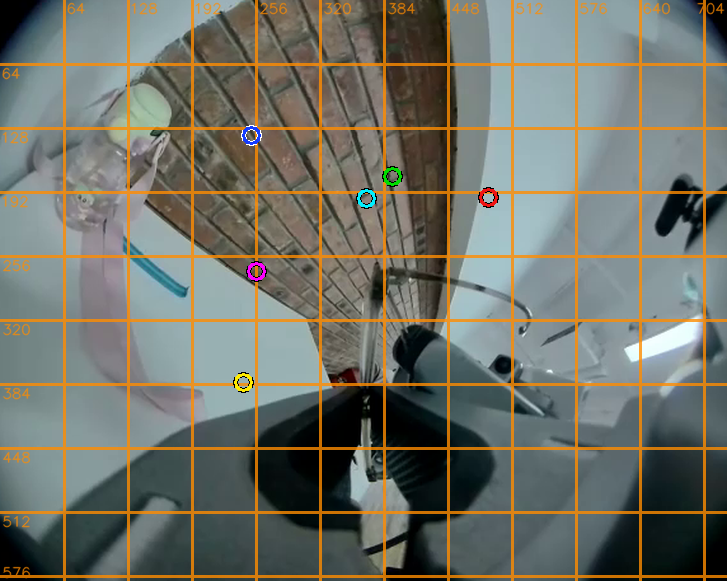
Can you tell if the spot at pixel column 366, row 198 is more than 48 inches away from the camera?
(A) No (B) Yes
A
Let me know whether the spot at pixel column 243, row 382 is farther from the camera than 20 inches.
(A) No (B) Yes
A
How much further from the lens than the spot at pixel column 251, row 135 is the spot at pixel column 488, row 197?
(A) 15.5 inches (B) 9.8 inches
B
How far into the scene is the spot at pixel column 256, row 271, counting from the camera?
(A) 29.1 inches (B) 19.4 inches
B
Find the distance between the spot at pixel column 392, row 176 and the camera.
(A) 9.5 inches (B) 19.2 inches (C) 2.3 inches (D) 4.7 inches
B
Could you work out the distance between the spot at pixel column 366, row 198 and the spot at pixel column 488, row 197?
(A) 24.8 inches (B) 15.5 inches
B
